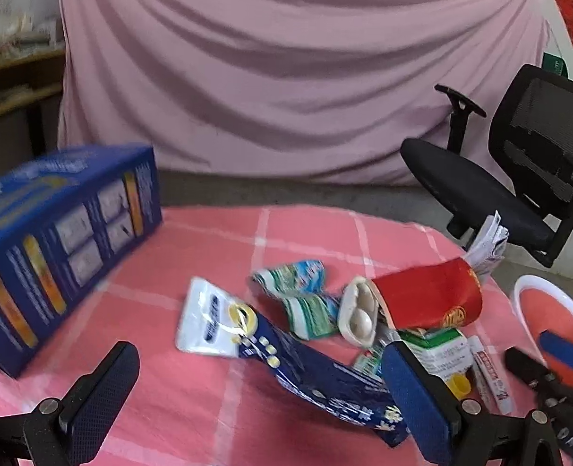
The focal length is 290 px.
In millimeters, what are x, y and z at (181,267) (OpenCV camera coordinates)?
(-80, 26, 209)

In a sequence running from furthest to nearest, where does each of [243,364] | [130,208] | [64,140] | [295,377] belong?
[64,140] → [130,208] → [243,364] → [295,377]

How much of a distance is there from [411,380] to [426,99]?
1069 mm

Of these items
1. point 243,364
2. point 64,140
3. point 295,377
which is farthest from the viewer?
point 64,140

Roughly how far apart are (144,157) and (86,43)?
3.020ft

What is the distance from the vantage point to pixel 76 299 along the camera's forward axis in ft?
0.485

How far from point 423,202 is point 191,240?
116.3cm

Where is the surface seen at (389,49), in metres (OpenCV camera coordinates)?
(0.355, -0.617, 0.784)

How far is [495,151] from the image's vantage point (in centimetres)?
82.7

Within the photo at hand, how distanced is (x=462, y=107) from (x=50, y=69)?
139.6 cm

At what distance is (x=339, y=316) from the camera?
187 millimetres

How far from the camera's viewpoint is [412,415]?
0.074 meters

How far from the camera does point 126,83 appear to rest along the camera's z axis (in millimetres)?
768

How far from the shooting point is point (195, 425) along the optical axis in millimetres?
111

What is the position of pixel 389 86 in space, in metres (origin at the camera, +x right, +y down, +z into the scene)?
(0.365, -0.509, 0.868)

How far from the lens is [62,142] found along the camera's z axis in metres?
0.760

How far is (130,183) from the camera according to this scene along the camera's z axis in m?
0.188

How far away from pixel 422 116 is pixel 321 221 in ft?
2.811

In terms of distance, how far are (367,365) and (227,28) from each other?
94.6 centimetres

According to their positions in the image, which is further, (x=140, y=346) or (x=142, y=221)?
(x=142, y=221)

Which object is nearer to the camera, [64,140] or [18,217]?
[18,217]

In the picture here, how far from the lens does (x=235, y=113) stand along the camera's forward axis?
0.888 metres

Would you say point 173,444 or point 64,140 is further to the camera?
point 64,140
